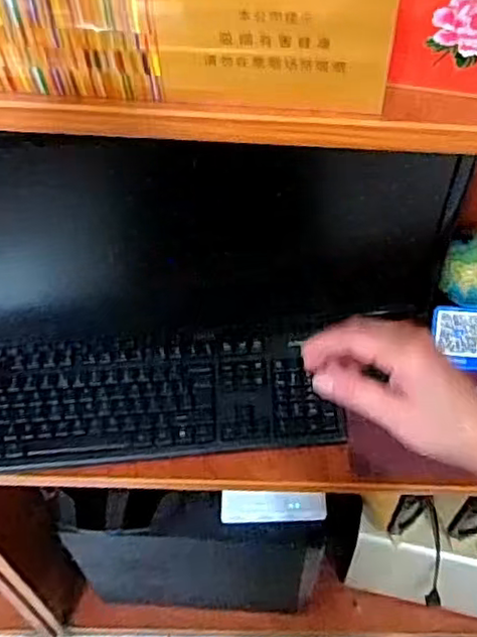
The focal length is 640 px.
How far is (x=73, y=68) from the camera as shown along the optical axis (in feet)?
1.22

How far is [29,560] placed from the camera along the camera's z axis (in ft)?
4.20

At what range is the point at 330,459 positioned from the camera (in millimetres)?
784

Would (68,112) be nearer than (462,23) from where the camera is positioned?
No

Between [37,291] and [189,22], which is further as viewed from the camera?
[37,291]

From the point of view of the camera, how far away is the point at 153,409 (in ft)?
2.60

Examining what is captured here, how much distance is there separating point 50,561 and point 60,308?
63.6cm

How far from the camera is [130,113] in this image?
396 millimetres

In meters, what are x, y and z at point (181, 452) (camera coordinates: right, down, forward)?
(-0.061, 0.147, 0.783)

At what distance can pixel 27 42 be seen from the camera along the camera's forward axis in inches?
14.16

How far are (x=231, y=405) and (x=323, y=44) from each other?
52.5 cm

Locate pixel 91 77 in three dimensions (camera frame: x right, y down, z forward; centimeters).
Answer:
(-8.7, -14.4, 37.5)

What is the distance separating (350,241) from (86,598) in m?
0.87

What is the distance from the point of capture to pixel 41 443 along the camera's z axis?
2.587 feet

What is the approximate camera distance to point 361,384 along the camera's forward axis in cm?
38.9

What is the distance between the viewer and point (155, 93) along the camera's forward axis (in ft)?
1.24

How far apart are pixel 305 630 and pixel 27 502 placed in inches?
22.23

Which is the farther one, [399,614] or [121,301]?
[399,614]

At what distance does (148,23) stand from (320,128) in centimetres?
12.1

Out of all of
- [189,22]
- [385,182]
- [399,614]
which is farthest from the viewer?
[399,614]

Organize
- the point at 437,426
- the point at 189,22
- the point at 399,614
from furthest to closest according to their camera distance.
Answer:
1. the point at 399,614
2. the point at 437,426
3. the point at 189,22

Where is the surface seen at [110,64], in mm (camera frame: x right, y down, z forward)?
(-74, -149, 364)

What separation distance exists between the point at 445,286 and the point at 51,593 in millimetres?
931
